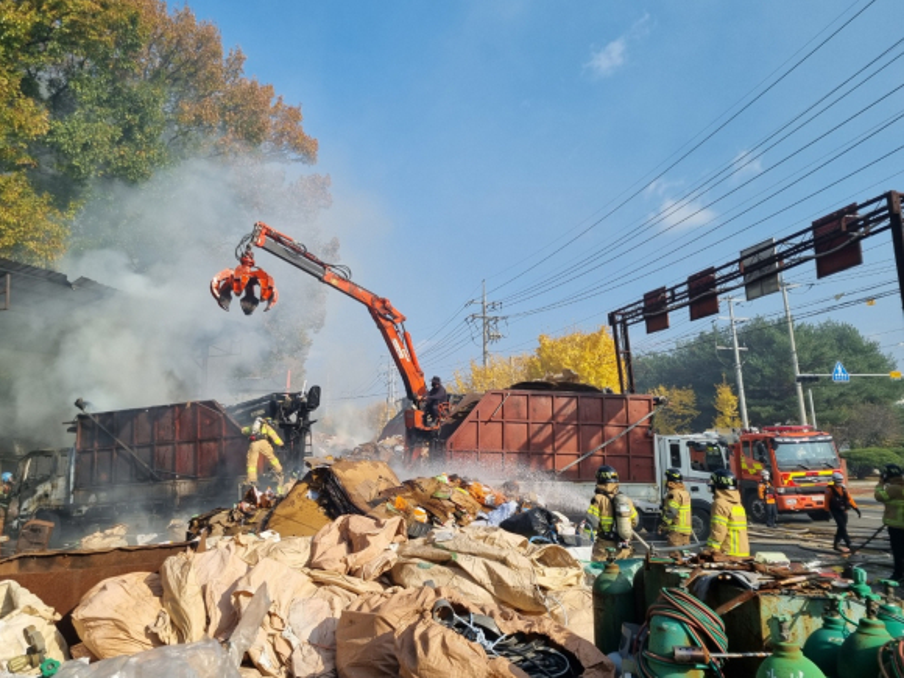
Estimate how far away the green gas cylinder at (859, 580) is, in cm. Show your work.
Endpoints: (854, 566), (863, 599)
True size ≈ 14.7 cm
Size in the image = √((863 - 854)² + (599 - 566)²) = 34 px
Focal length ≈ 660 px
Distance from the camera = focal length · true size / size in the image = 660 · 14.7 / 34 = 285.4 cm
